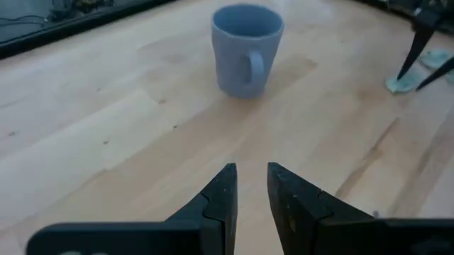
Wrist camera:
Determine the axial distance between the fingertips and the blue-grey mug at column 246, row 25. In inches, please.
9.6
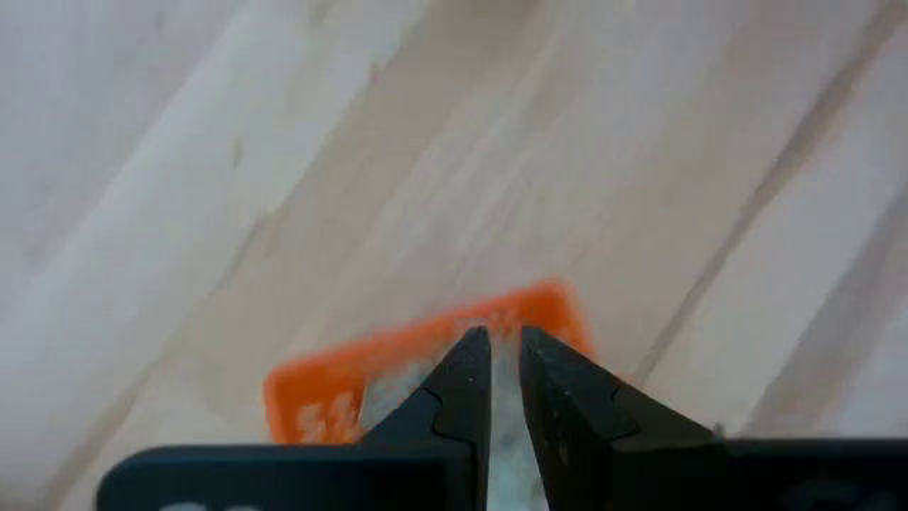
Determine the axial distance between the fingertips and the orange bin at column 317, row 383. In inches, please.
2.1
